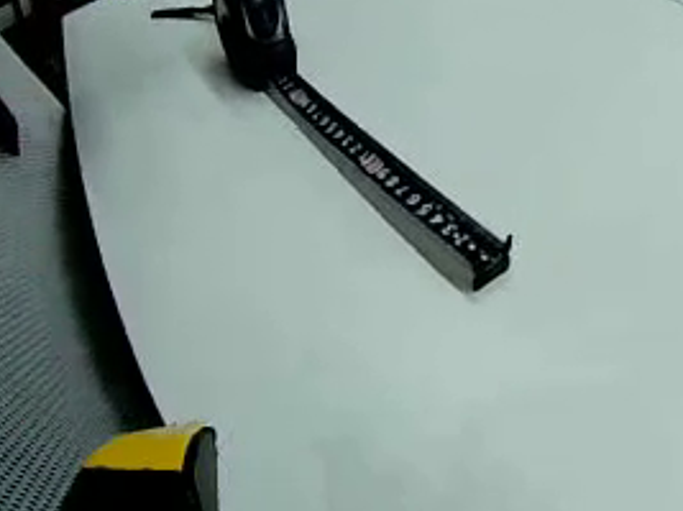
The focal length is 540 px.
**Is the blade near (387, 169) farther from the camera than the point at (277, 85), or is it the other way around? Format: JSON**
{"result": "point at (277, 85)"}

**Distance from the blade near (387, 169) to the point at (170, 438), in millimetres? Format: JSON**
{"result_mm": 225}

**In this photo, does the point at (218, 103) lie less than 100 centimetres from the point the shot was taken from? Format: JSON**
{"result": true}

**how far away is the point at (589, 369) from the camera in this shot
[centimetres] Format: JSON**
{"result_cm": 21.9}

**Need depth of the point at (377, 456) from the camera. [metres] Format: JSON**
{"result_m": 0.214}

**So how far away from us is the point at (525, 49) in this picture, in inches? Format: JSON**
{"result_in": 15.9}

